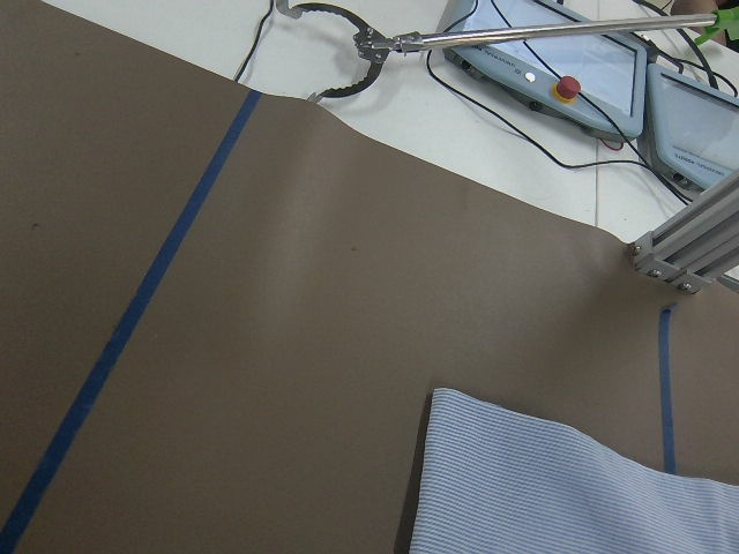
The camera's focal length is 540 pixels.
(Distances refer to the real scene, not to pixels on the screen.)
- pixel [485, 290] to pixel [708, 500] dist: 21.8 cm
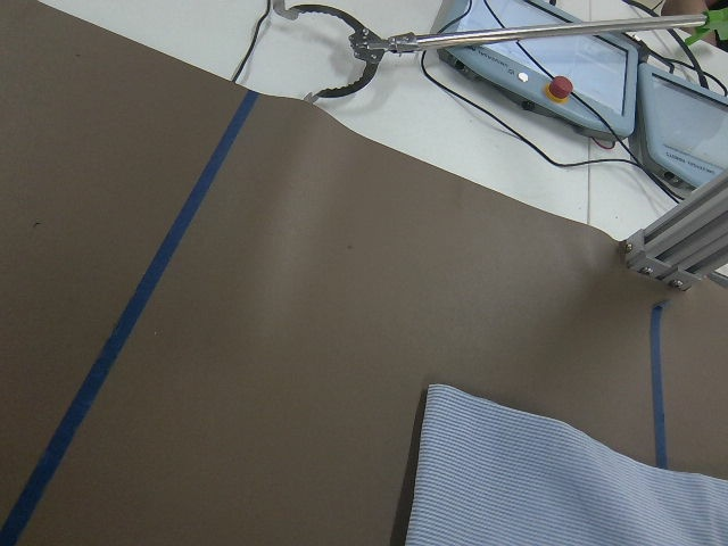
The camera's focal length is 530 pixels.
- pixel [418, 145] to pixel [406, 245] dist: 24.7 cm
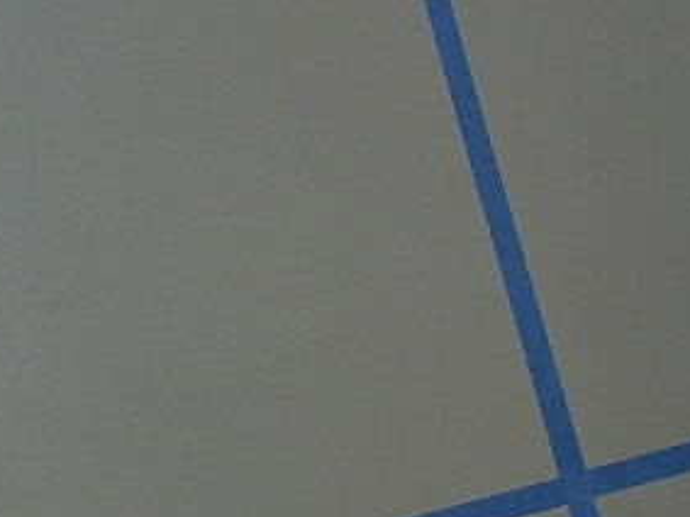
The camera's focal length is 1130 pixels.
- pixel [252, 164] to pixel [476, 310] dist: 10.8 cm
